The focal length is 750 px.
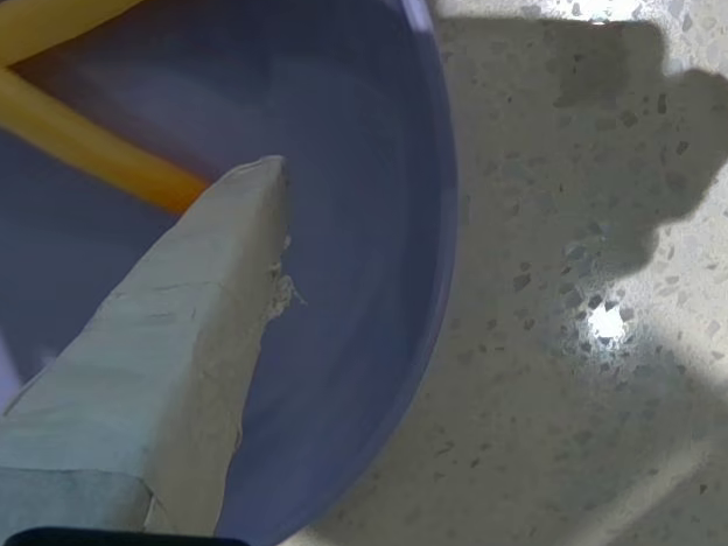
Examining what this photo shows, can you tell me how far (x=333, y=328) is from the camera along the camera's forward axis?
0.158 m

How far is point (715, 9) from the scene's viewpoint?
133 mm

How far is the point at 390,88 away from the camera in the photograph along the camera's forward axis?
134mm

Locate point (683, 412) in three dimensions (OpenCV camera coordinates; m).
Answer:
(0.077, 0.034, 0.174)

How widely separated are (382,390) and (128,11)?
3.33 inches

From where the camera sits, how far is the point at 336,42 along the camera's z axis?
13.6 centimetres

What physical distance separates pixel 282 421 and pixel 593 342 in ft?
0.231

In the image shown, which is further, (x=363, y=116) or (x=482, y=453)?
(x=482, y=453)

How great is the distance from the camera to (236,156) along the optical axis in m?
0.148

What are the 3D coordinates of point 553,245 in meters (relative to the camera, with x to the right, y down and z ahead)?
(0.041, -0.006, 0.157)

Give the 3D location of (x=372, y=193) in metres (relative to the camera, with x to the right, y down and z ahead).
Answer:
(0.002, -0.016, 0.146)

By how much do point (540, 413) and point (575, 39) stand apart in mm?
87

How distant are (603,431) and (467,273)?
0.179 ft

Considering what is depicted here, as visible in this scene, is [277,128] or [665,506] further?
[665,506]

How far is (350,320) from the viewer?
15.6 centimetres

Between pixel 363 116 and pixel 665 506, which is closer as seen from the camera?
pixel 363 116

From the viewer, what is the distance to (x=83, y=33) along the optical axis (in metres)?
0.133

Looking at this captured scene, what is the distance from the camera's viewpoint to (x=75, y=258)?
0.531ft

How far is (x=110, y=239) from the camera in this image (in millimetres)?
160

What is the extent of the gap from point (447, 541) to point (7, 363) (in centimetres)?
11.1
